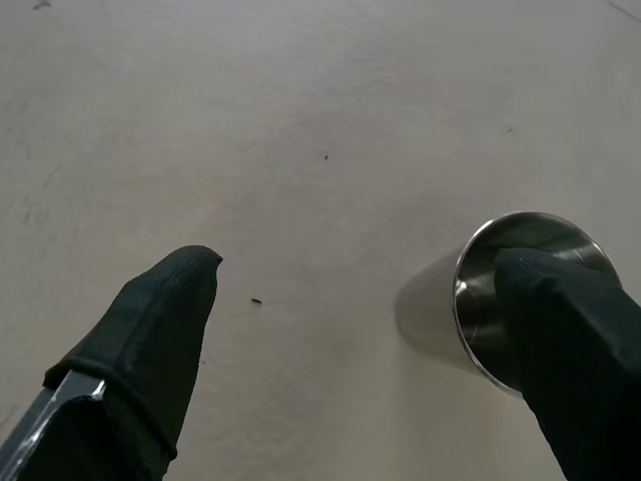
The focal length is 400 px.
which of the point at (24, 255) and the point at (536, 394) does the camera see from farther away The point at (24, 255)
Between the point at (136, 462) and the point at (244, 52), what's closest to the camera? The point at (136, 462)
Judge whether the point at (401, 302) lies more than 30 centimetres away from the camera. True or false? False
What distance separates the point at (106, 20) from the camera? Give it in cm. 21.1 centimetres
